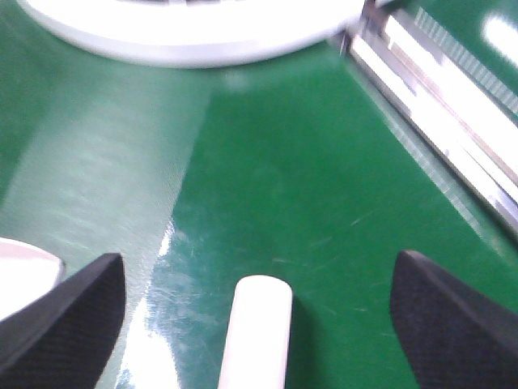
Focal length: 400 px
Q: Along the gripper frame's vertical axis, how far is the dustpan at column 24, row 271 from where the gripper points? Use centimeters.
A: 11.8 cm down
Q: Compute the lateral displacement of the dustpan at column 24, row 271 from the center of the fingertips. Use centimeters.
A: 19.1 cm left
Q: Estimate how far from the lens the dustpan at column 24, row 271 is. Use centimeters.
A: 33.4 cm
